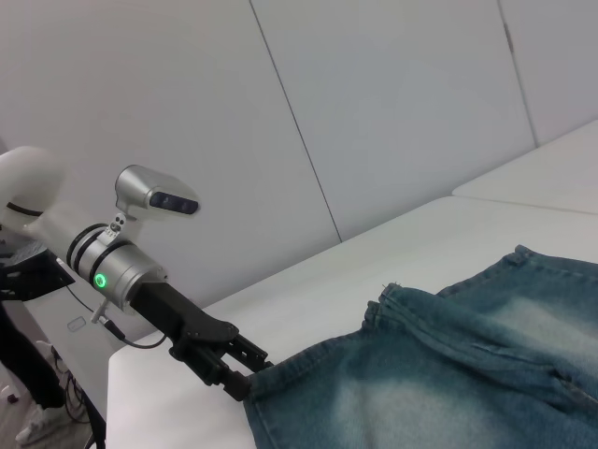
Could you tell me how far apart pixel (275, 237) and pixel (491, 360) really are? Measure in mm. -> 530 millimetres or so.
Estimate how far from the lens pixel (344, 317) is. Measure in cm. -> About 65.2 centimetres.
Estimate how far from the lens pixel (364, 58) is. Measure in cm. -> Somewhere near 90.7 centimetres.
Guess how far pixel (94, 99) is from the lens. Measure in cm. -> Pixel (94, 99) sits about 81.3 centimetres away.
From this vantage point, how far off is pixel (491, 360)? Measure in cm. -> Estimated at 43.4 centimetres.
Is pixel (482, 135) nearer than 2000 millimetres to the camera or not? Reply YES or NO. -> YES
